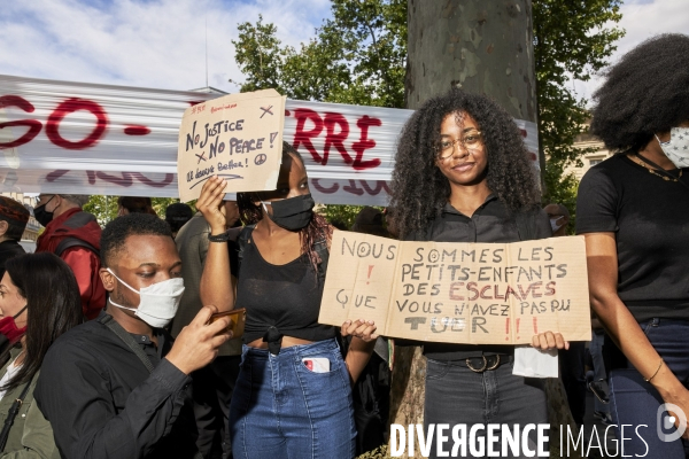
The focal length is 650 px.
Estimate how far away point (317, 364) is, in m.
2.695
